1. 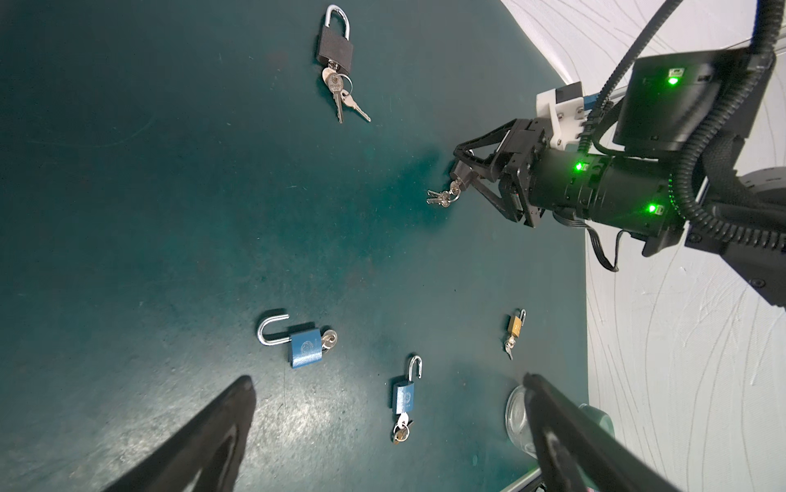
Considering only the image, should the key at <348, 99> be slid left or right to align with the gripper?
right

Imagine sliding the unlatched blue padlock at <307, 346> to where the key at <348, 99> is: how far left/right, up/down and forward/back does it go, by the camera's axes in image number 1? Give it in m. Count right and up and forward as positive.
0.026, 0.204, 0.046

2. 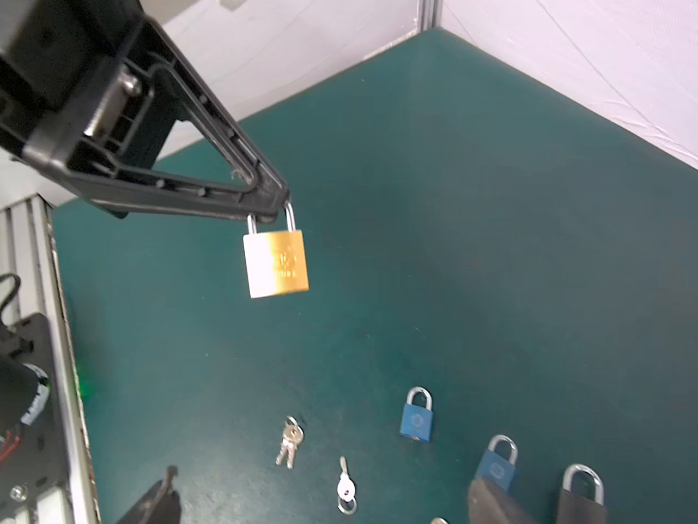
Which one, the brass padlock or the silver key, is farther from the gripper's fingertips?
silver key

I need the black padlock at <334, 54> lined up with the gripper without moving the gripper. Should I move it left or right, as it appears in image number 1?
right

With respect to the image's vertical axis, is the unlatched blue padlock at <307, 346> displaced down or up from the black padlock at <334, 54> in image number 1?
down

